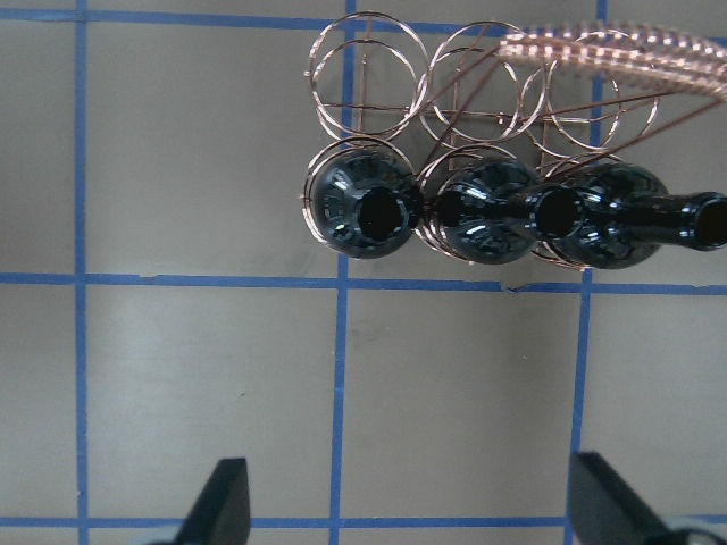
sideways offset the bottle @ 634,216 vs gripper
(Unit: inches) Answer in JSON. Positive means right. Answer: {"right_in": 5.8}
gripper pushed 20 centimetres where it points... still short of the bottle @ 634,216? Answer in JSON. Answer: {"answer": false}
